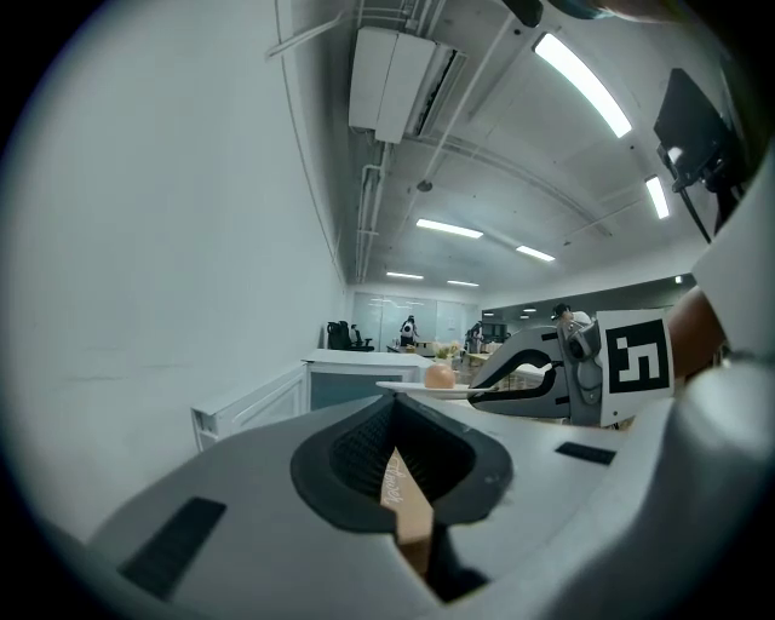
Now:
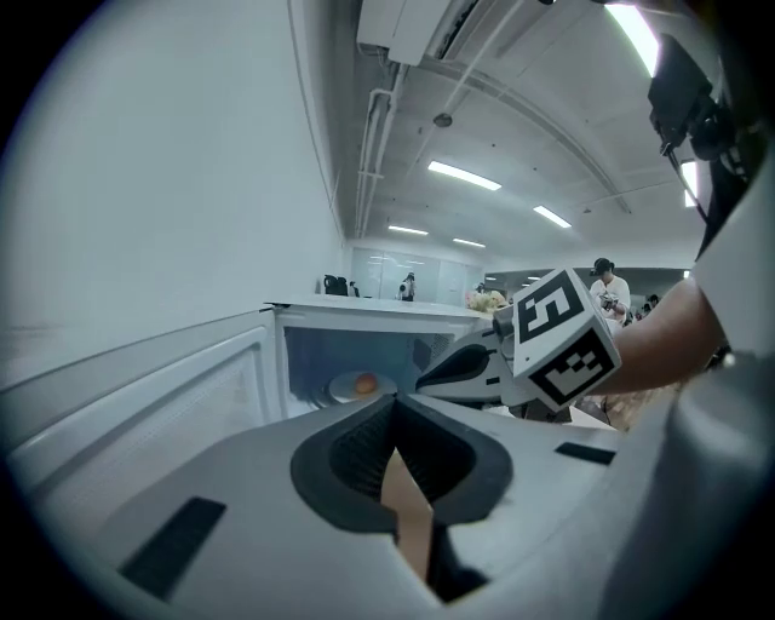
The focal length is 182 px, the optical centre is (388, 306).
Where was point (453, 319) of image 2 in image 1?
[404, 369]
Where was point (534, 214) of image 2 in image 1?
[518, 253]
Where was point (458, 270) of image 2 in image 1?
[455, 309]
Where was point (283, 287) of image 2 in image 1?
[294, 337]
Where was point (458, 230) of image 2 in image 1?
[451, 272]
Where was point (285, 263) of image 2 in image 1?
[296, 317]
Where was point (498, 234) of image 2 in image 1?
[489, 272]
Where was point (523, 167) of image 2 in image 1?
[504, 211]
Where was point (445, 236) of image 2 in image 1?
[439, 279]
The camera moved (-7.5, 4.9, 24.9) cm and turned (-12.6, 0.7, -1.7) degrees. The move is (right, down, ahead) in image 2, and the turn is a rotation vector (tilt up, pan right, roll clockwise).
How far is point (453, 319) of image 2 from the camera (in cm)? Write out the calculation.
Match in image 1: (404, 369)
Lens distortion: small
With the camera's turn undone = (404, 369) rotated by (12.6, -0.7, 1.7) degrees = (400, 327)
Disparity in x = 400 - 453 = -53 px
Pixels from centre = 400 - 388 = 12 px
Depth = (focal length · move right - pixels from centre · move ahead) / disparity = (182 · (-7.5) - 12 · 24.9) / (-53) = (-1365 - 298.8) / (-53) = -1663.8 / (-53) = 31.4 cm
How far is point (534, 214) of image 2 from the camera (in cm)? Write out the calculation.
Match in image 1: (518, 253)
Lens distortion: too large to triangulate
Depth by eye ≈ 352.6 cm
